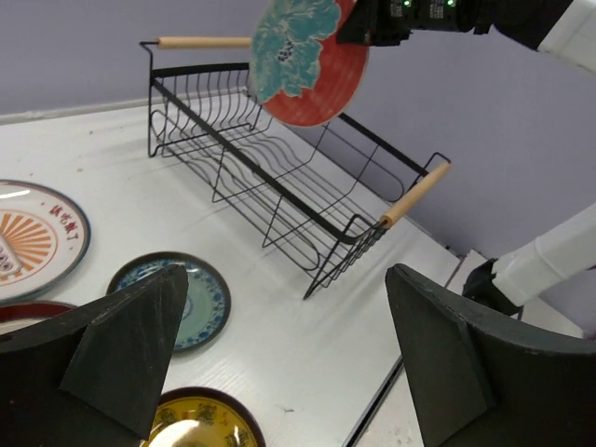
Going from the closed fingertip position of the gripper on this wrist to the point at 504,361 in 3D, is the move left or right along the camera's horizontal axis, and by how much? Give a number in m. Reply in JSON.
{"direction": "right", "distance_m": 0.043}

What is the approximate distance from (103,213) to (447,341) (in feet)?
1.80

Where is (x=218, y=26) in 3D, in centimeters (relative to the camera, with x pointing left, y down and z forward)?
(18.8, -46.2, 82.5)

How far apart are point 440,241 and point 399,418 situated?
495 mm

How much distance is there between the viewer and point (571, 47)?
0.34m

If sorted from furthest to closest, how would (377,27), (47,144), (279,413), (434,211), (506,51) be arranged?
1. (434,211)
2. (506,51)
3. (47,144)
4. (377,27)
5. (279,413)

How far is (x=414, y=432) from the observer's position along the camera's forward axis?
1.510ft

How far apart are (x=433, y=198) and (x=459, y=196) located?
0.191ft

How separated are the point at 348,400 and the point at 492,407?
17.12 inches

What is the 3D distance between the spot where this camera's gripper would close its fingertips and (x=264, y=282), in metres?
0.41

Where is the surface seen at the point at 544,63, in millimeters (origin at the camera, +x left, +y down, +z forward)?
(-425, -288, 629)

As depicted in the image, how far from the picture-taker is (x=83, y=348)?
7.9cm

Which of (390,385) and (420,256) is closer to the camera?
(390,385)

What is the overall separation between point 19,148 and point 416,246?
727 mm

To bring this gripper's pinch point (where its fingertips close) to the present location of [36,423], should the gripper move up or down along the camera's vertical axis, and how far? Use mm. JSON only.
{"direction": "down", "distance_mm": 20}

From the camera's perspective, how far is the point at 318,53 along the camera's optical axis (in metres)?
0.56

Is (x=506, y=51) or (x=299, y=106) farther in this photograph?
(x=506, y=51)

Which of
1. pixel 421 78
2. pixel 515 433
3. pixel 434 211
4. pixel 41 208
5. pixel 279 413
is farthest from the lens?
pixel 434 211

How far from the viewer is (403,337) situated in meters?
0.13

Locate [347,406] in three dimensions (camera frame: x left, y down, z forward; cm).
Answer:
(-5.9, 22.4, 45.7)

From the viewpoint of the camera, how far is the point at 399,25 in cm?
44.7

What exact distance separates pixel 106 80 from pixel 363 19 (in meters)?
0.52

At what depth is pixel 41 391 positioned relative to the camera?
0.07m

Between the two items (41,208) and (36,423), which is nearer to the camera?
(36,423)

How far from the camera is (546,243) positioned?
0.45m

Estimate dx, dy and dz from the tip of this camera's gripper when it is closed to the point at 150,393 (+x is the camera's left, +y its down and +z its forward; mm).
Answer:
(41, 36, -36)

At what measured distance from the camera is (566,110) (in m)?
0.63
